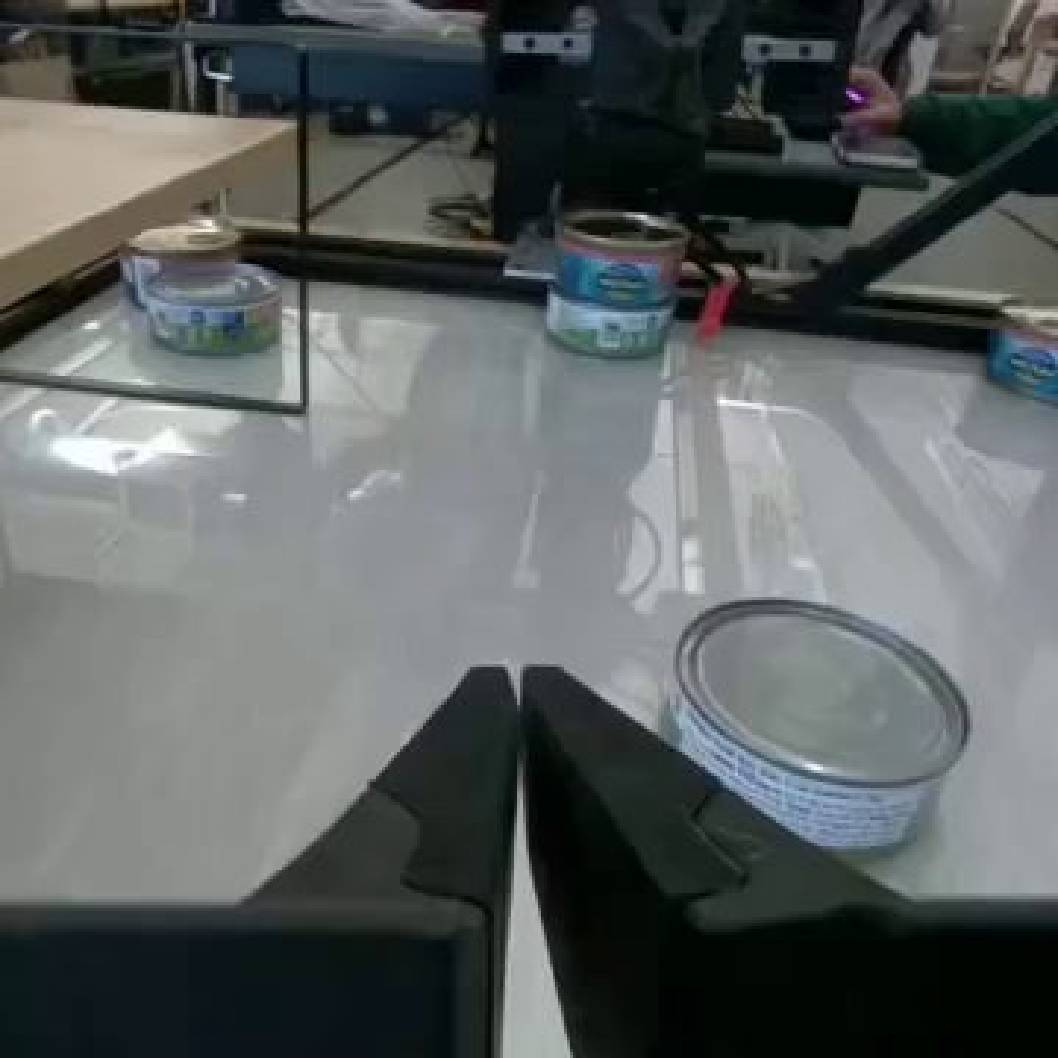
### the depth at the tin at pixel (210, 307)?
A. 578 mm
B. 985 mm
A. 578 mm

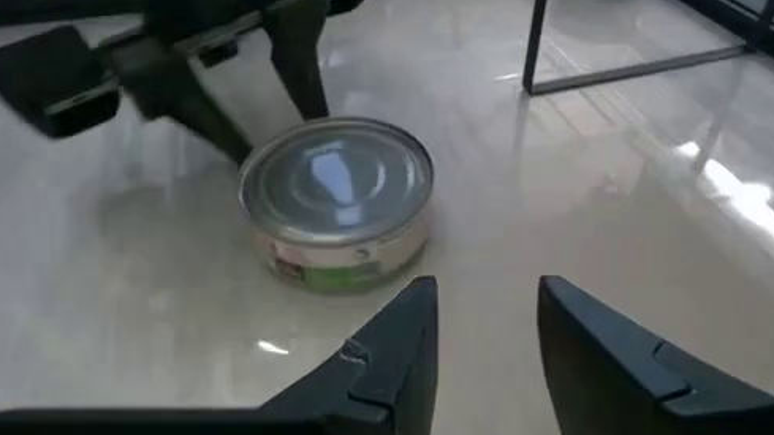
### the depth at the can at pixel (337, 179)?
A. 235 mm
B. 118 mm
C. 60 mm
A. 235 mm

